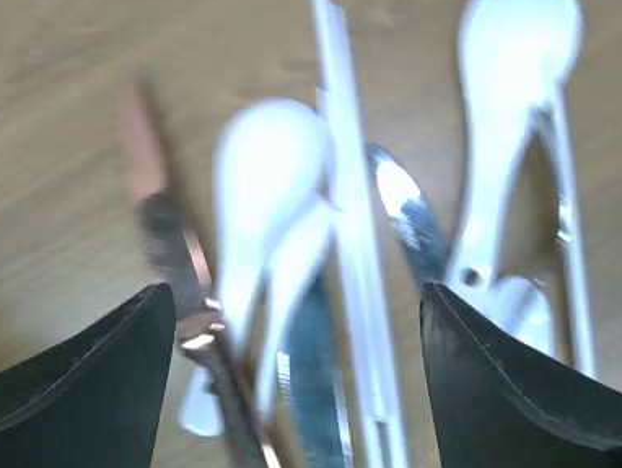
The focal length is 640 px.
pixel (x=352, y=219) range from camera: 25.9 cm
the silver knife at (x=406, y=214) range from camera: 25.9 cm
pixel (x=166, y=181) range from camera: 26.6 cm
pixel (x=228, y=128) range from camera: 26.6 cm
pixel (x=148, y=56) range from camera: 27.0 cm
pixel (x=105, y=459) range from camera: 10.2 cm
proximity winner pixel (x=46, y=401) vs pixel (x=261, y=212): pixel (x=46, y=401)
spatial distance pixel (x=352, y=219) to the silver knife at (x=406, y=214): 2.2 cm
